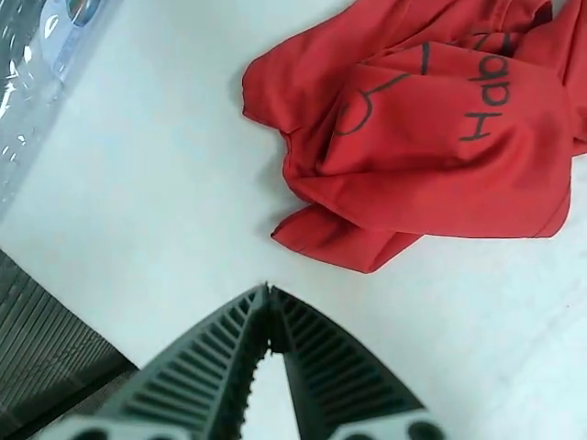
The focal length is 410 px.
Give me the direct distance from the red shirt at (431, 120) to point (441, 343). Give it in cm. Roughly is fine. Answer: 14 centimetres
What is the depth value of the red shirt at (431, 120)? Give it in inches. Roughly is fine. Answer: 8 inches
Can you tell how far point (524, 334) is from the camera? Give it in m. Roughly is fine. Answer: 0.25 metres
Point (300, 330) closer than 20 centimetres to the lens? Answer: yes
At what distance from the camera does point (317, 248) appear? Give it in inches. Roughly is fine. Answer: 10 inches
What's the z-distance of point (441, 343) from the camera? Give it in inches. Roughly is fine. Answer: 10 inches
